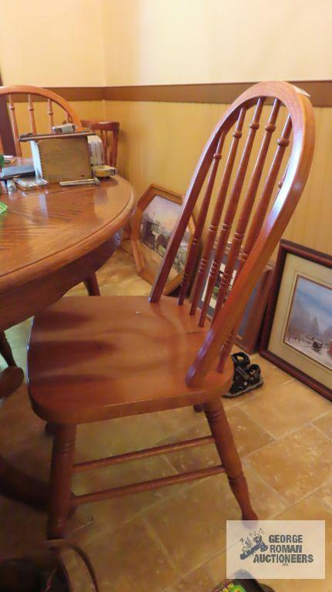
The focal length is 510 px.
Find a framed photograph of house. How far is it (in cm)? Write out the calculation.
Pixel: (159, 234)
Opposite edges: (155, 185), (164, 293)
Size in pixels = √((164 - 155)² + (293 - 185)²) = 108 px
Real size ≈ 49.8 cm
Depth = focal length · real size / size in pixels = 510 · 49.8 / 108 = 235.2 cm
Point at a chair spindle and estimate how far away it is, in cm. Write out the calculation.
Pixel: (259, 222)
Opposite edges: (217, 370), (289, 116)
Size in pixels = √((289 - 217)² + (370 - 116)²) = 264 px
Real size ≈ 47.7 cm
Depth = focal length · real size / size in pixels = 510 · 47.7 / 264 = 92.1 cm
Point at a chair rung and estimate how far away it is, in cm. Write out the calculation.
Pixel: (147, 485)
Opposite edges: (72, 502), (224, 469)
Size in pixels = √((224 - 72)² + (502 - 469)²) = 156 px
Real size ≈ 31.9 cm
Depth = focal length · real size / size in pixels = 510 · 31.9 / 156 = 104.3 cm
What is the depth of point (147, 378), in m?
0.998
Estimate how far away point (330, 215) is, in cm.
148.9
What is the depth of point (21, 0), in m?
2.301
